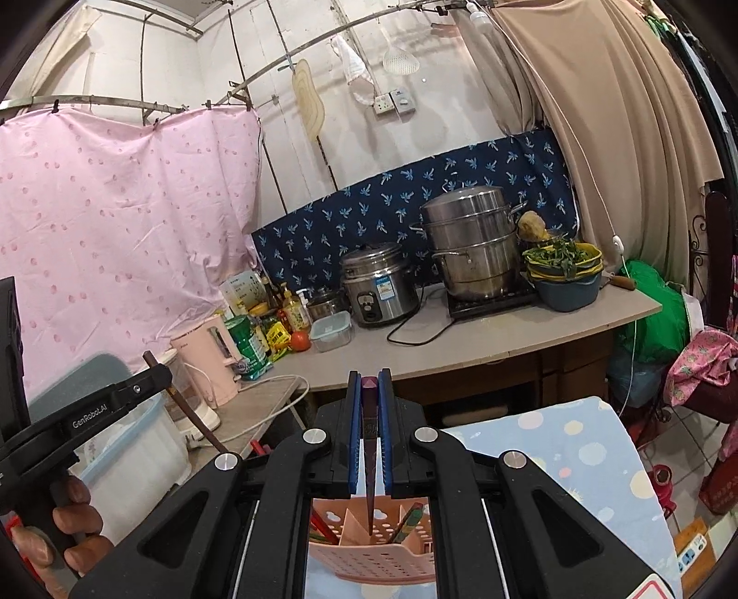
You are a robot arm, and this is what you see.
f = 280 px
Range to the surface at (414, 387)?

797 millimetres.

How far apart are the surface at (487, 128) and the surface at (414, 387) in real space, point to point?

1109 millimetres.

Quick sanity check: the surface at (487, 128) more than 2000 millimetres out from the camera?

No.

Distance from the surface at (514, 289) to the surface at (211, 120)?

1391 millimetres.

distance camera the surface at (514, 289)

795 millimetres.

